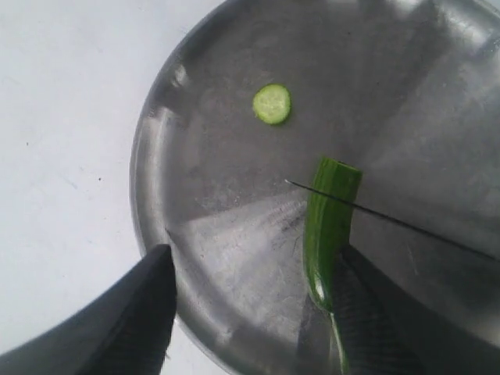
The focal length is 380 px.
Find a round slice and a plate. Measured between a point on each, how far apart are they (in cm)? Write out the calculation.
Round slice: pixel (271, 101), depth ≈ 23.4 cm
Plate: pixel (391, 81), depth ≈ 23.6 cm
Gap in the image plane ≈ 7.4 cm
Depth gap = 23.6 - 23.4 = 0.2 cm
Straight-line distance = sqrt(gap in the image plane^2 + depth gap^2) = sqrt(7.4^2 + 0.2^2) = 7.4 cm
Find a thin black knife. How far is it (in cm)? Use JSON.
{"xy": [355, 206], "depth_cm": 22.4}
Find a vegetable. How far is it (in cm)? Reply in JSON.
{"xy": [329, 216], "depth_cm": 20.5}
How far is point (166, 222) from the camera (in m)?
0.233
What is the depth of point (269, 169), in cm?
23.4
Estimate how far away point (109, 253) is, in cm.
23.3
